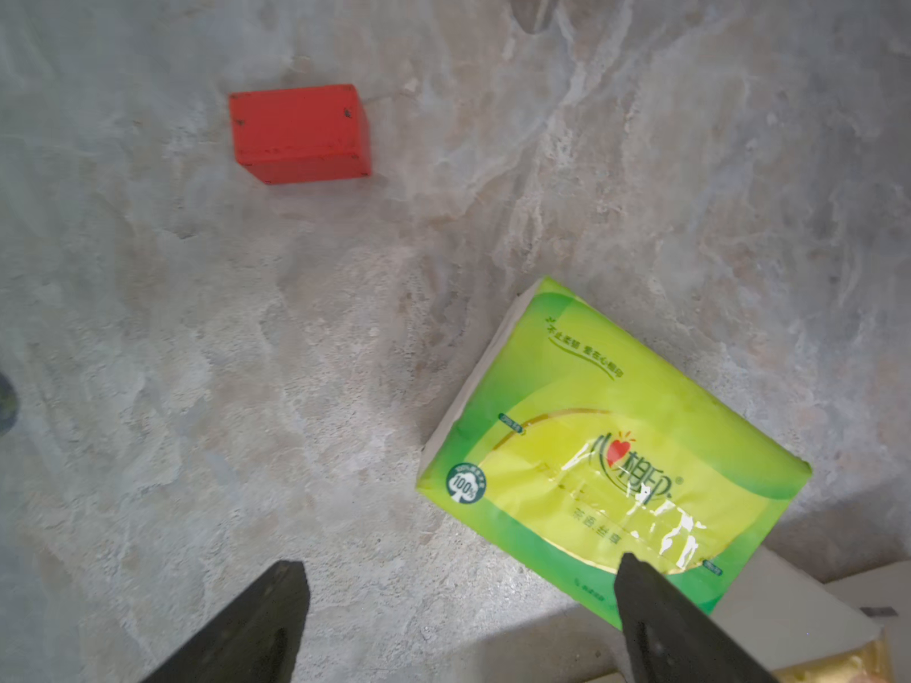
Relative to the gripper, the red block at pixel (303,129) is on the left.
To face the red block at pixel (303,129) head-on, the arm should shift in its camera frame up.
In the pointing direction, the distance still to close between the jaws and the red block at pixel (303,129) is 13.2 cm.
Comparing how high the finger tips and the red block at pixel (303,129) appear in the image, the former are lower.
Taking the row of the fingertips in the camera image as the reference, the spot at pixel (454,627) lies below it.
